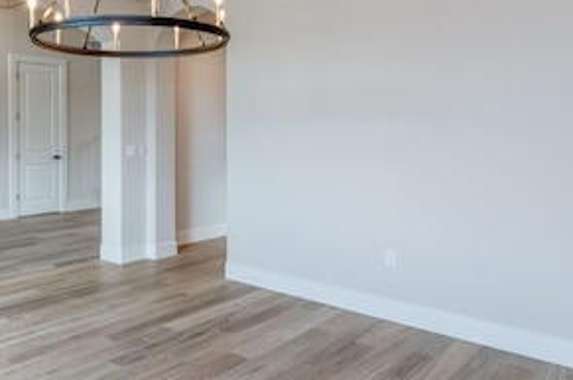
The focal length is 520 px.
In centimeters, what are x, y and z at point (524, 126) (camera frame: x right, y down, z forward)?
(139, -41, 373)

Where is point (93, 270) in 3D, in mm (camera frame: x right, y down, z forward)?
(-1910, 800, 4920)

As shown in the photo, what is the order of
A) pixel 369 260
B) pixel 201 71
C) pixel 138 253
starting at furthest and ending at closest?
1. pixel 201 71
2. pixel 138 253
3. pixel 369 260

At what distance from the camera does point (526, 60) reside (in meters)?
3.68

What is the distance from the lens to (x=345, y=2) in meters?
4.25

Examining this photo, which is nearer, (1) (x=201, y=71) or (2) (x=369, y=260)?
(2) (x=369, y=260)

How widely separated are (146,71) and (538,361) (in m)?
4.05

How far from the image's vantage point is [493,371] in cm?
355

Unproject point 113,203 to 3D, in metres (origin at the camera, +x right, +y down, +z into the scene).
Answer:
(-1.84, 0.15, 5.28)

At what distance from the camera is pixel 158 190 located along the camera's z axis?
5.53 metres

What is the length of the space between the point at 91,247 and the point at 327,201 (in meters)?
2.98

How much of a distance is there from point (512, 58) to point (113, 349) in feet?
10.2

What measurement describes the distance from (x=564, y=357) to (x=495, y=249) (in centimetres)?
69

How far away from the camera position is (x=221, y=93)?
687 cm

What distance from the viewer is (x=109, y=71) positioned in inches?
205

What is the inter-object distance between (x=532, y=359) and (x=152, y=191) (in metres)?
3.49

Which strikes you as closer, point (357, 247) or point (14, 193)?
point (357, 247)

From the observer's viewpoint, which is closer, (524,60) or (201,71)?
(524,60)

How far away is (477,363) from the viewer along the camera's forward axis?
11.9ft

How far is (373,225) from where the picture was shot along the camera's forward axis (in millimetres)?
4323

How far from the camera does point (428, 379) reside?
3.34 m

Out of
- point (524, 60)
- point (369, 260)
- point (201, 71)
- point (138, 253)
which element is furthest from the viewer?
point (201, 71)

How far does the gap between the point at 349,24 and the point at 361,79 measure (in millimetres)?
442
